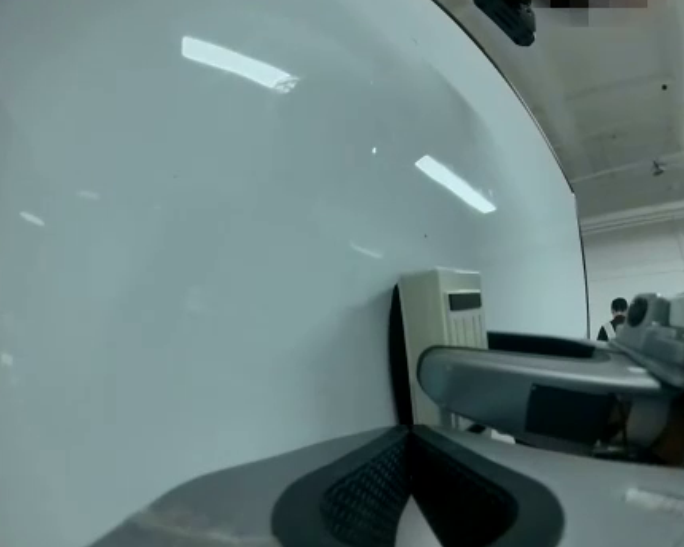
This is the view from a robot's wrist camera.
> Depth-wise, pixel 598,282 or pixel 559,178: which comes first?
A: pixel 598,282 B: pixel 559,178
B
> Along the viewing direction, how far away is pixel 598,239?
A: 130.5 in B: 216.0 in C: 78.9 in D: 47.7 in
C
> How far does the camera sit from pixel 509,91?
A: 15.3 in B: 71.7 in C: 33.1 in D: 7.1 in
A
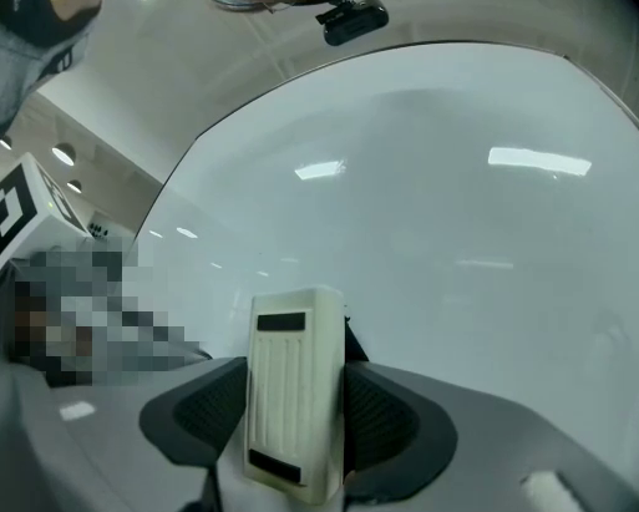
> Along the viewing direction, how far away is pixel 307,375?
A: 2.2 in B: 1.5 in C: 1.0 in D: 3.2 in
D
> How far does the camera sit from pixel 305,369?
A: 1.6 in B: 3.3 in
B
